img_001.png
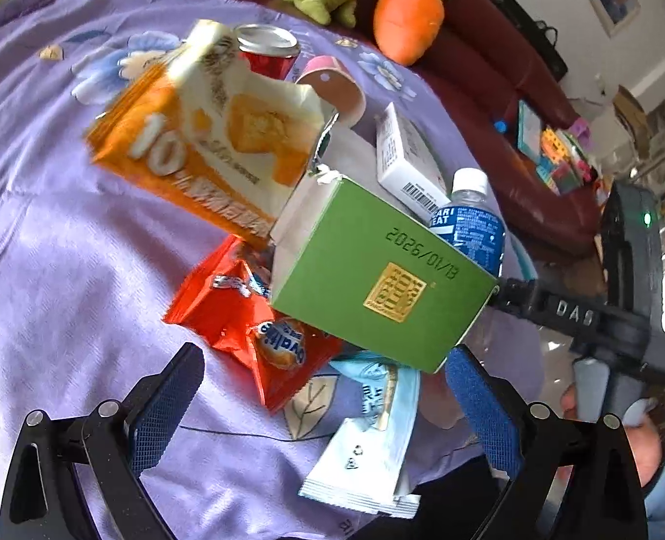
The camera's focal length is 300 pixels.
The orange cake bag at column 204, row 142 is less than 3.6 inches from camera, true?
no

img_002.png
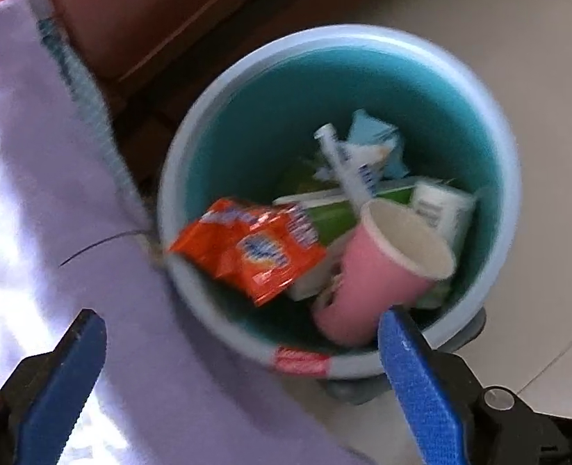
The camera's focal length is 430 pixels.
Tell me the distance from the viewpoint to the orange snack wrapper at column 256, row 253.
approx. 10.3 inches

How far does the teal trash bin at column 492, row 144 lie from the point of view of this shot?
approx. 9.3 inches

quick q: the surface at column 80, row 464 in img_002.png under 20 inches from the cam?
yes

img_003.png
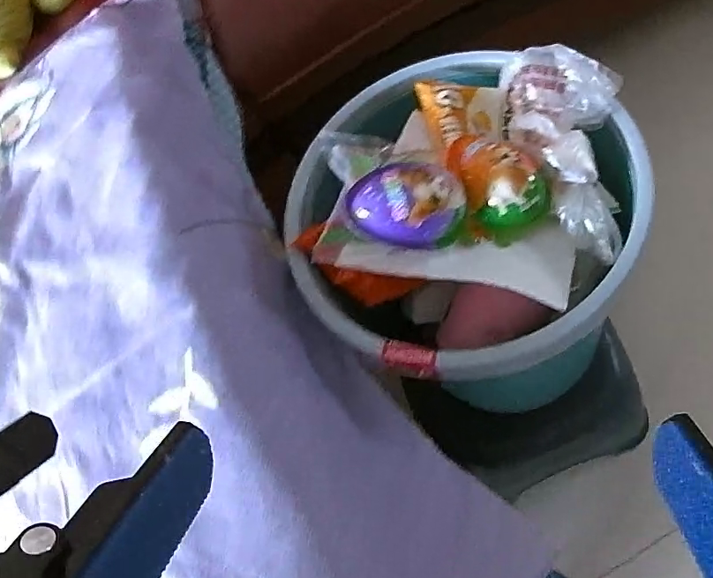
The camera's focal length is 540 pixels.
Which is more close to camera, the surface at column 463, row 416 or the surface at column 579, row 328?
the surface at column 579, row 328

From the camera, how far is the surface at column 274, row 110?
approx. 23.2 inches

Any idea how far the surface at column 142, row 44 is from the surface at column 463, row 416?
approx. 19.0 inches

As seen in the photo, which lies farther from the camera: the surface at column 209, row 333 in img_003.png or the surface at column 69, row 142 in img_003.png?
the surface at column 69, row 142 in img_003.png

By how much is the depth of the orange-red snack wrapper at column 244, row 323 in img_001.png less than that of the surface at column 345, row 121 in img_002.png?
9.0 inches

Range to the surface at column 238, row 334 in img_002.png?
approx. 9.7 inches

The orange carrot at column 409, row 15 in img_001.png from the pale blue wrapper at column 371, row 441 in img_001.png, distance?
approx. 40.6 inches

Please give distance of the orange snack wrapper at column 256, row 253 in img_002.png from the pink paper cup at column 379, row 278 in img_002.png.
approx. 3.0 inches

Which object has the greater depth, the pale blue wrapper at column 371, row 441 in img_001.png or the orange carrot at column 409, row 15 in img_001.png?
the orange carrot

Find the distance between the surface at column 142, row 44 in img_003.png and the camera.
approx. 17.9 inches

